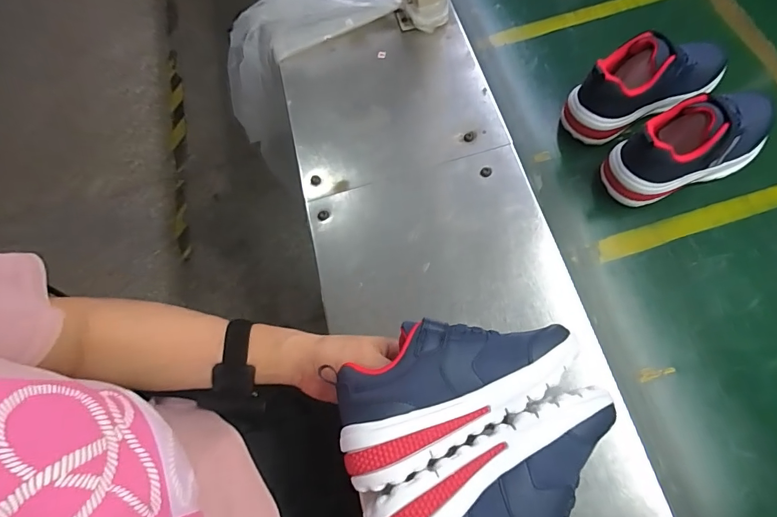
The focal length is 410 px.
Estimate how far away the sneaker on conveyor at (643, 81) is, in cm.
51.0
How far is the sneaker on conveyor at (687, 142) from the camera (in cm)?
47.6
